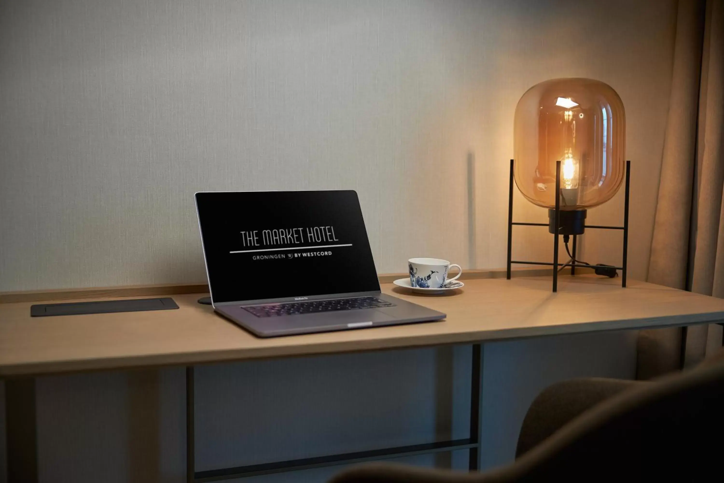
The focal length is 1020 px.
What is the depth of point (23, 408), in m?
1.728
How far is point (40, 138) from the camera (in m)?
1.964
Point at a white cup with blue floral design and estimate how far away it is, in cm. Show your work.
Location: (431, 272)
Opposite edges: (410, 272), (462, 273)
Span in the image = sqrt((462 - 410)^2 + (273 - 272)^2) = 52 px
Physical span: about 10.6 cm
Distance from the camera = focal length * physical span / span in the image = 1020 * 10.6 / 52 = 207.9 cm
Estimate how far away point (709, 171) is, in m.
2.285
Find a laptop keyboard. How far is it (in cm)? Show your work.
Location: (316, 307)
Opposite edges: (243, 308), (394, 304)
Span in the image = sqrt((394 - 243)^2 + (308 - 304)^2) = 151 px
Physical span: about 27.9 cm
Distance from the camera = focal length * physical span / span in the image = 1020 * 27.9 / 151 = 188.5 cm
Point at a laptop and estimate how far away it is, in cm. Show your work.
Location: (295, 264)
Opposite edges: (200, 225), (441, 318)
Span in the image = sqrt((441 - 200)^2 + (318 - 225)^2) = 258 px
Physical span: about 49.6 cm
Distance from the camera = focal length * physical span / span in the image = 1020 * 49.6 / 258 = 196.1 cm
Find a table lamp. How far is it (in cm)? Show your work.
Location: (569, 156)
Opposite edges: (554, 290), (572, 77)
Span in the image = sqrt((572 - 554)^2 + (290 - 77)^2) = 214 px
Physical span: about 45.5 cm
Distance from the camera = focal length * physical span / span in the image = 1020 * 45.5 / 214 = 216.9 cm
